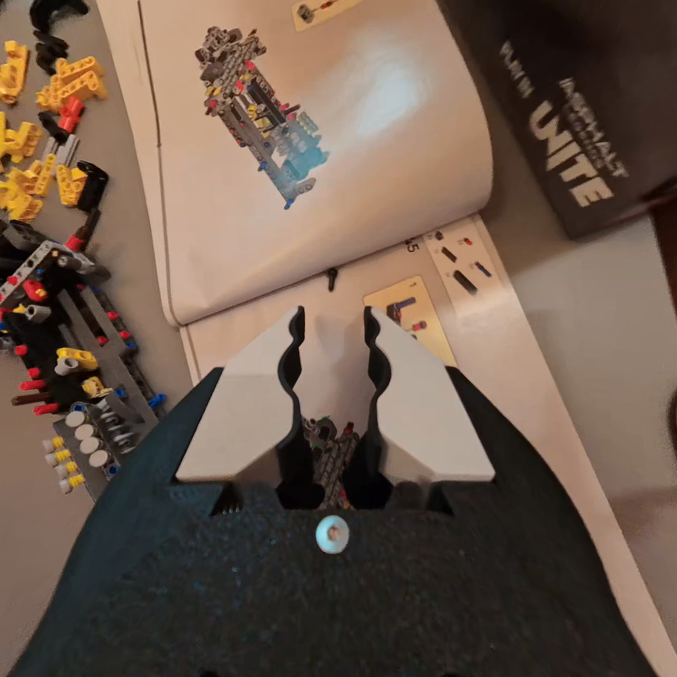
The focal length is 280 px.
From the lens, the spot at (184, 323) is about one hundred seventy-seven millimetres away.
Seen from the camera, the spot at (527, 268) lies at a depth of one hundred fifty-three millimetres.
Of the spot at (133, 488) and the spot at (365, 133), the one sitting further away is the spot at (365, 133).
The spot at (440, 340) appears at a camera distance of one hundred fifty-four millimetres.
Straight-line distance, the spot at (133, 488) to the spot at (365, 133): one hundred seventy-seven millimetres.
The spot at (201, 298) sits one hundred sixty-nine millimetres from the camera.
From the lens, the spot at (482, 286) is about one hundred fifty-three millimetres away.
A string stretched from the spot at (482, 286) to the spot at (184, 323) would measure one hundred seventy-six millimetres.
